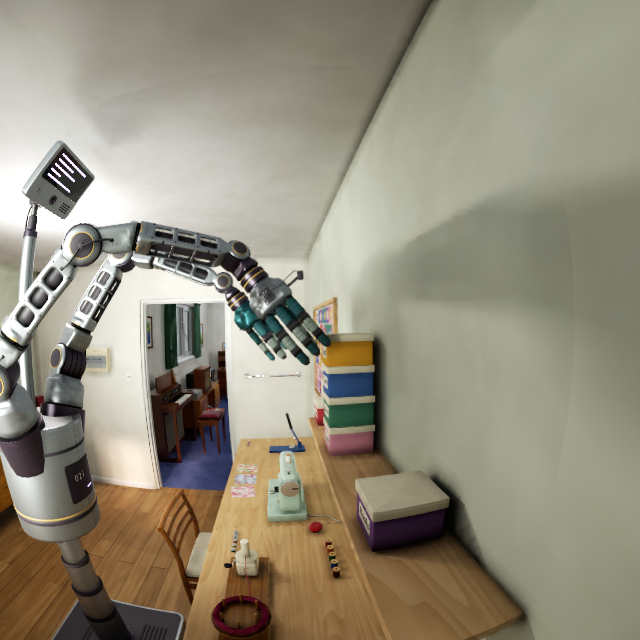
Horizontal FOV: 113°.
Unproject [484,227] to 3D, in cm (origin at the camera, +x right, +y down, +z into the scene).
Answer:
(23.8, -13.4, 41.5)

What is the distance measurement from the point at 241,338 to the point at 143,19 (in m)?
2.761

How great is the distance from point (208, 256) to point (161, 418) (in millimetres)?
3496

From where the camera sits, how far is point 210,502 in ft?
8.966

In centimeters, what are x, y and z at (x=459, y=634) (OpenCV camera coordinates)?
(17.0, 38.4, 23.5)

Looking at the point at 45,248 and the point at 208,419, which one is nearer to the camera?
the point at 45,248

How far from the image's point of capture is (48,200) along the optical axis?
79.2 cm

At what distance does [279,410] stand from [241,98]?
2.745 m

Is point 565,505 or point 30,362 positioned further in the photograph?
point 30,362

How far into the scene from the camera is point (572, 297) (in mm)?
262

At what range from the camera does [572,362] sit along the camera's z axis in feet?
0.858

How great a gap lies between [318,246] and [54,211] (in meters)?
1.753

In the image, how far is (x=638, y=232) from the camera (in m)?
0.172

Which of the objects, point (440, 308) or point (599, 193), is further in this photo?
point (440, 308)

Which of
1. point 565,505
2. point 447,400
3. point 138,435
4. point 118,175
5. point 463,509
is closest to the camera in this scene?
point 565,505

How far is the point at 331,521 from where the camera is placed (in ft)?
4.596

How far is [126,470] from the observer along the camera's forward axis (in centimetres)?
281.7

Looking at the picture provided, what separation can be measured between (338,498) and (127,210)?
1.744 m

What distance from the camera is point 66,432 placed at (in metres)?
0.769

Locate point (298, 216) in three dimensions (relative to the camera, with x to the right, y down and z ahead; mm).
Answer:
(-130, -625, 1887)

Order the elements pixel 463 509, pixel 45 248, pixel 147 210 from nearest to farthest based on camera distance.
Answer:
pixel 463 509
pixel 147 210
pixel 45 248

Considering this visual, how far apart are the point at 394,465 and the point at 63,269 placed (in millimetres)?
1003

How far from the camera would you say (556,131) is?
245 millimetres
